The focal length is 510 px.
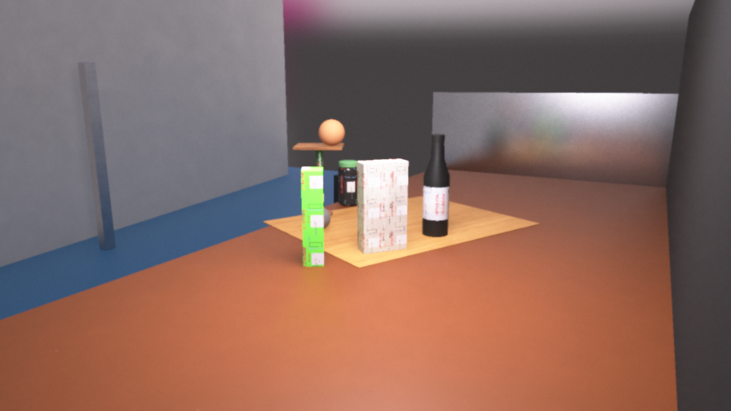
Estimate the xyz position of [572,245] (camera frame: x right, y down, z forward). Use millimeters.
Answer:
(451, 88, 1117)

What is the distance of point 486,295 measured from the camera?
84.7cm

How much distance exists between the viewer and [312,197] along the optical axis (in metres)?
0.952

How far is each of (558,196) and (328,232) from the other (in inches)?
32.23

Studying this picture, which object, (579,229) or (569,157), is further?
(569,157)

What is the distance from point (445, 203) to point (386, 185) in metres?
0.188

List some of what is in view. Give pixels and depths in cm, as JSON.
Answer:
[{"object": "box", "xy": [382, 205], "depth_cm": 104.1}, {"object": "ball", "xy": [331, 132], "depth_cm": 127.5}, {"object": "bottle", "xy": [436, 191], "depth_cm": 114.7}, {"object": "jar", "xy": [347, 183], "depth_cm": 146.3}]

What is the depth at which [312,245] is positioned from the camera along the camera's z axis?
0.972m

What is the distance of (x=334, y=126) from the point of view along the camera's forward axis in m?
1.278

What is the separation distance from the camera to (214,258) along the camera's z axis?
1.031 meters

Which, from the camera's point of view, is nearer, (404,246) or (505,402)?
(505,402)

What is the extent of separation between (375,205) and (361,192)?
40 mm

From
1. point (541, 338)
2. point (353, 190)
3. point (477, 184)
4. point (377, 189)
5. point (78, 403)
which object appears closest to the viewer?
point (78, 403)

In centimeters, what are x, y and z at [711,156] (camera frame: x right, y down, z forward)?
(36.0, -5.1, 53.4)

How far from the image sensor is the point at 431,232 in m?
1.170

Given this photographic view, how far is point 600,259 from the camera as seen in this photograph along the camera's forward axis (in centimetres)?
102.7

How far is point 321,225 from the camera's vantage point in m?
0.965

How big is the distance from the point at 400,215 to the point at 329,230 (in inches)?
9.15
